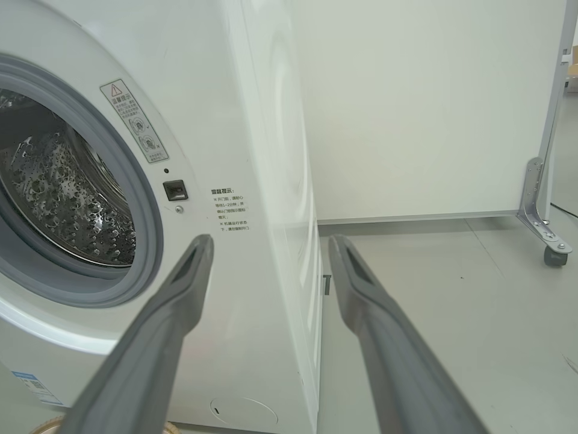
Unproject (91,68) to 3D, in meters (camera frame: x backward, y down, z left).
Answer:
(-0.235, -0.125, 0.166)

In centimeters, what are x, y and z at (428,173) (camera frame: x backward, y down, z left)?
(-85.0, -11.8, -37.2)

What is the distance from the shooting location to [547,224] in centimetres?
81.3

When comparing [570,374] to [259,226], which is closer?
[259,226]

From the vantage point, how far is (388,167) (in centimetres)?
85.6

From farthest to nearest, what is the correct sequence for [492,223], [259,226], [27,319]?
1. [492,223]
2. [27,319]
3. [259,226]

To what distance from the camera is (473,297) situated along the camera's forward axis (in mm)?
689

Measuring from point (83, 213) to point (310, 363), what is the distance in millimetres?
542

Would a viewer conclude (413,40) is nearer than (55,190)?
No

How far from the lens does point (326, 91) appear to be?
791 millimetres

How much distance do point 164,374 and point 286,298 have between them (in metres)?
0.254

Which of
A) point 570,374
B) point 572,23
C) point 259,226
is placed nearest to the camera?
point 259,226

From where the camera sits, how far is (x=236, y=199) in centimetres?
25.6

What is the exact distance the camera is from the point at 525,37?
701 millimetres

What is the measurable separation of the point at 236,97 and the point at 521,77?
0.798 m

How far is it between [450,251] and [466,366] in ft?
1.204

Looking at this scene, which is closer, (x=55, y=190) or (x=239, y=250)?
(x=239, y=250)

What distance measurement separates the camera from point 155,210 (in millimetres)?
290

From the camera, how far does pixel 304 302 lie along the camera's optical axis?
439mm

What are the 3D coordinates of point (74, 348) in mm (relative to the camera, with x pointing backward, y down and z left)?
(-393, 197, 324)

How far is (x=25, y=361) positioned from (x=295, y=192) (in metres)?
0.542

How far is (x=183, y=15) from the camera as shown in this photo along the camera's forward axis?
0.205m

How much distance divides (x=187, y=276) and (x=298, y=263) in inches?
12.62
